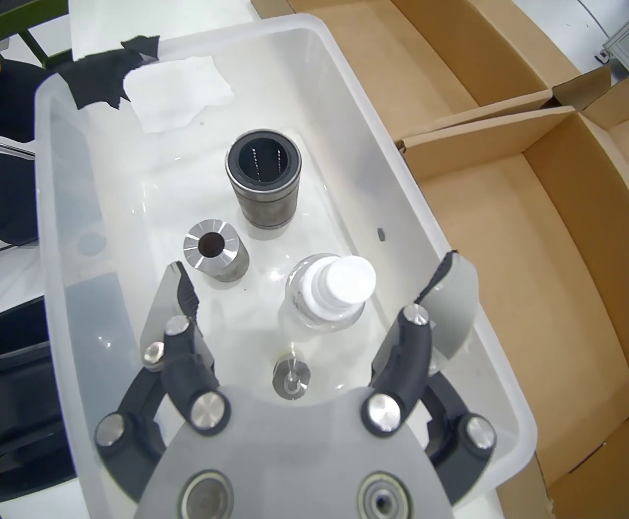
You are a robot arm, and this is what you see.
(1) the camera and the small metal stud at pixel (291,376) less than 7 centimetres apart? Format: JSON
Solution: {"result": false}
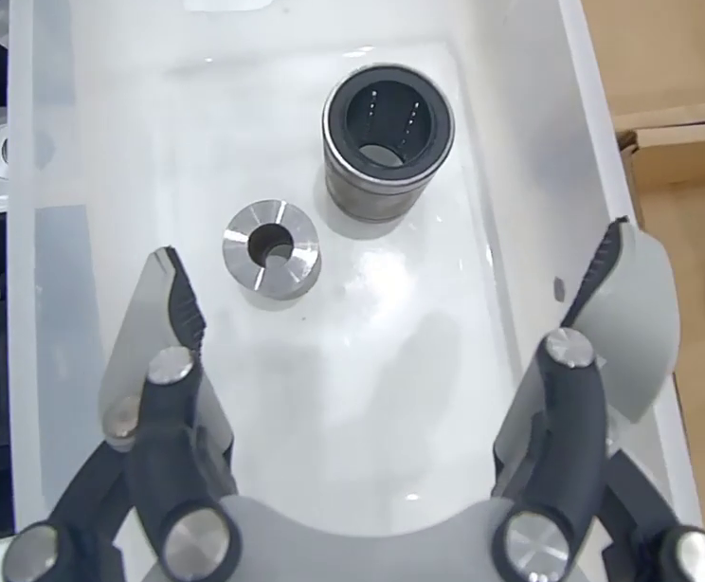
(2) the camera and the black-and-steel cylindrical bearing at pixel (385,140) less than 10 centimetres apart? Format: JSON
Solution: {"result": false}
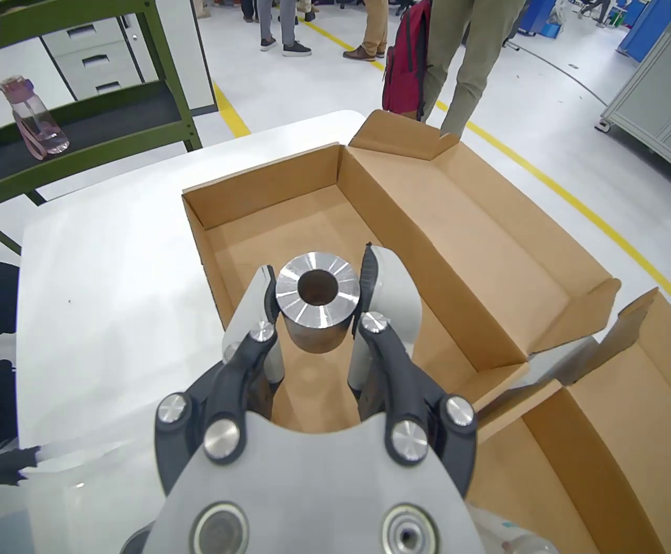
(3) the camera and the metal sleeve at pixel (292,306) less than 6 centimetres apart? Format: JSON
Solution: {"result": false}
